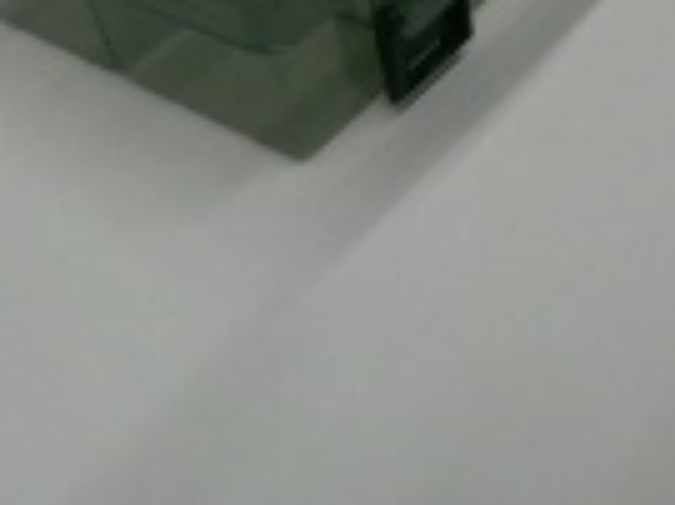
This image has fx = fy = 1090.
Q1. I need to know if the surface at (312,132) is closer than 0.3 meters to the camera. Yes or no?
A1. yes

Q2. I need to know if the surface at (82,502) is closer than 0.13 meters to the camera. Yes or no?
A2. no

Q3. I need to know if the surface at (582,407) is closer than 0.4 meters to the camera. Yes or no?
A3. yes

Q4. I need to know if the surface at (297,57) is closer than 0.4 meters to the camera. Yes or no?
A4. yes

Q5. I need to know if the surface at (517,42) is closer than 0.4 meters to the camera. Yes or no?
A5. yes

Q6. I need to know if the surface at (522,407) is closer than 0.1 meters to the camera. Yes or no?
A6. no

